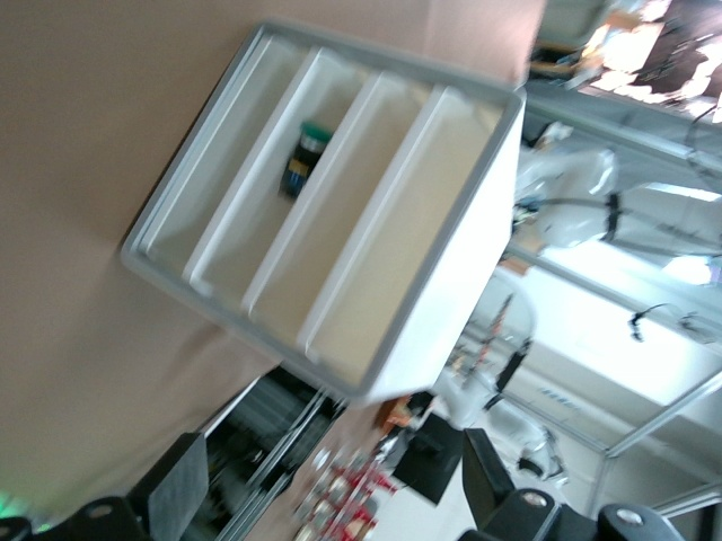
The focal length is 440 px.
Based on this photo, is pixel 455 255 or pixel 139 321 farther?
pixel 139 321

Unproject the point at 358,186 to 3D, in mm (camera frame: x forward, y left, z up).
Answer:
(395, 6, 80)

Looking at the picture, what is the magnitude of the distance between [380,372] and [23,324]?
1.032ft

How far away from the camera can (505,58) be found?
1.257 m

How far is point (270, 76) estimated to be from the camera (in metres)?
0.442

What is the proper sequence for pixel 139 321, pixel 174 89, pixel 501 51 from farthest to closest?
pixel 501 51 → pixel 139 321 → pixel 174 89

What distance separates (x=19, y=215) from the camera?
0.336 m

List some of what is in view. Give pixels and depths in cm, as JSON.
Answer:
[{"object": "small bottle", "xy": [302, 157], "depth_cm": 44.0}]

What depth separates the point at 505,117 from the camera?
35.4 cm

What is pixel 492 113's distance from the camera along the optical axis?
0.369 m

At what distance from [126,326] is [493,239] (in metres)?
0.424

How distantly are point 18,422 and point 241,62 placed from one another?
0.414 metres

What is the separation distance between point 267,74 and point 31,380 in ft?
1.228

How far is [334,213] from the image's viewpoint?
1.290ft

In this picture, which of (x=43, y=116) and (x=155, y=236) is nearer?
(x=43, y=116)

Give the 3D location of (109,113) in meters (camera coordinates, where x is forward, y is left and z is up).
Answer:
(0.360, 0.211, 0.135)

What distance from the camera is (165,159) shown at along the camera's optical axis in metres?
0.426

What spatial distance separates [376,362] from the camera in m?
0.342
